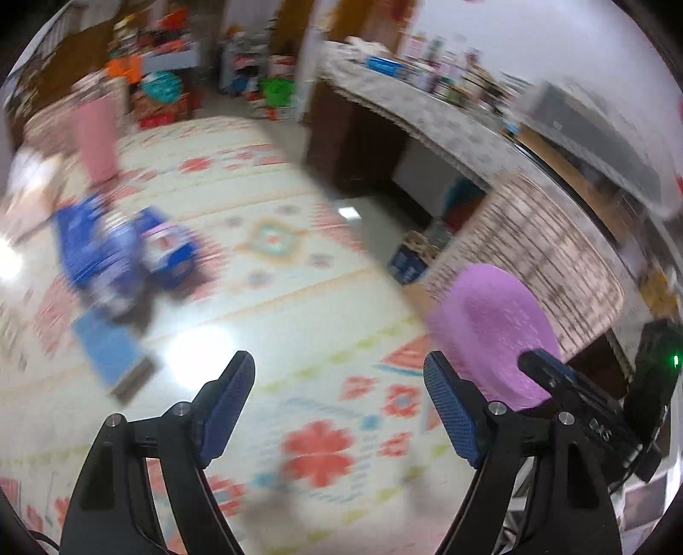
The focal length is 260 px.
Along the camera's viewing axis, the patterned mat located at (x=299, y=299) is 0.24 metres out.
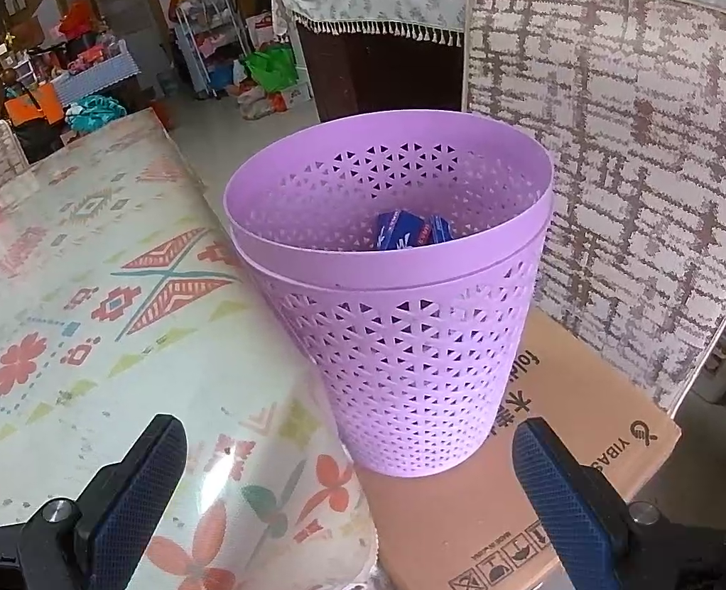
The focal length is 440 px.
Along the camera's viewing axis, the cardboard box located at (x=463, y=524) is 0.32 metres out.
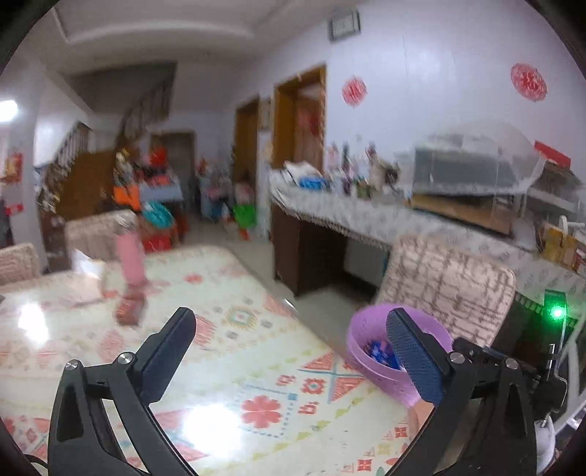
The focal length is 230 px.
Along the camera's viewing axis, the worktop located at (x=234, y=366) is 0.31 metres out.
